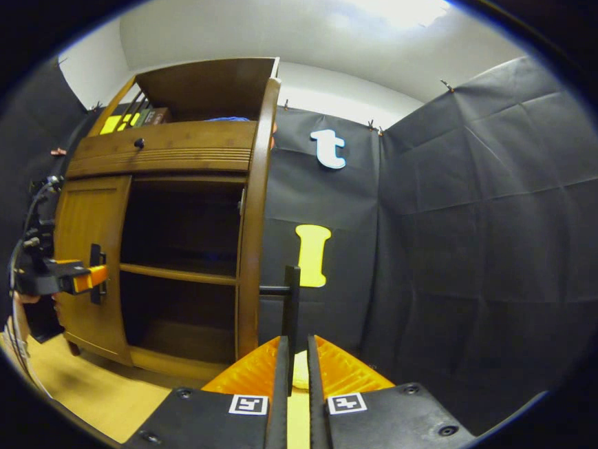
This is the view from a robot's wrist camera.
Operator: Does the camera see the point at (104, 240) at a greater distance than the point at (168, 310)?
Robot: no
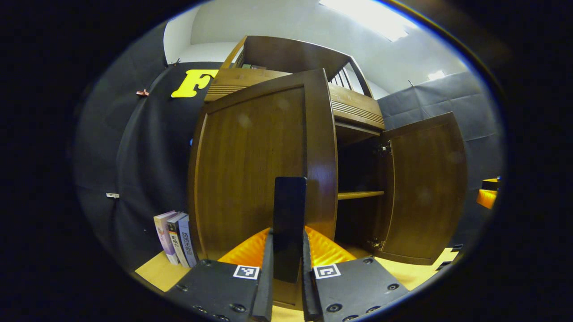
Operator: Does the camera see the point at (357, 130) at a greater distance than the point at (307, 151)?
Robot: yes
